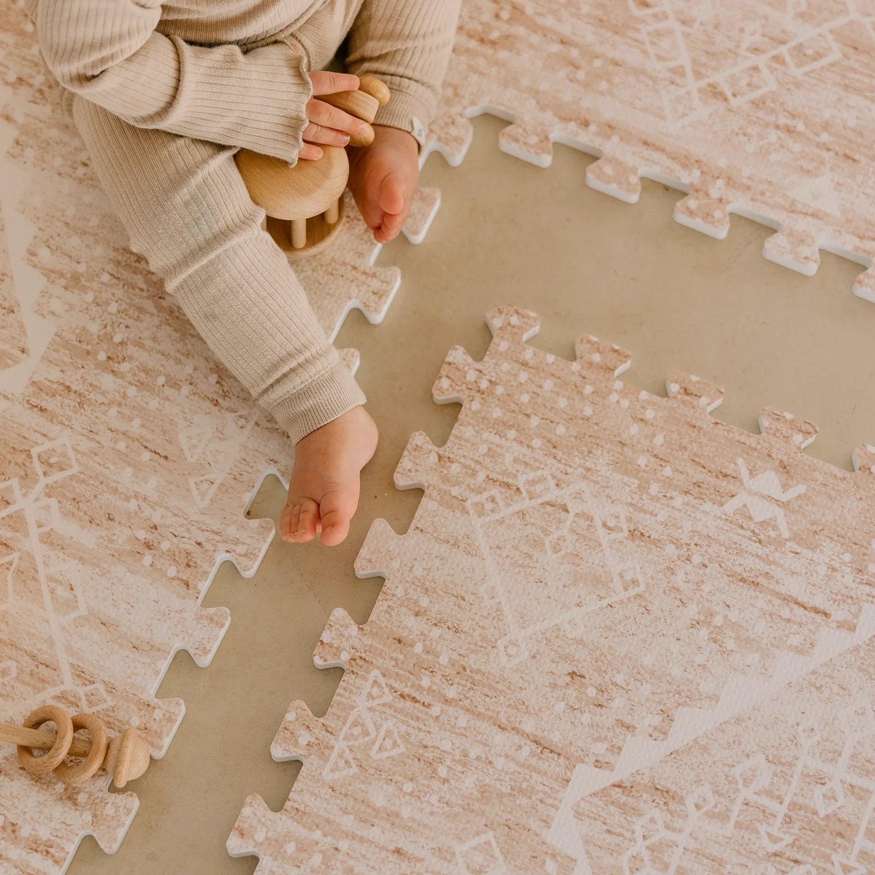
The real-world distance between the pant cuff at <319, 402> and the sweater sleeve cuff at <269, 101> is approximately 194 millimeters.
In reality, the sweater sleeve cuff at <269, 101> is 71 millimeters wide.
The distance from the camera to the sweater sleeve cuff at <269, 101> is 862 millimeters.
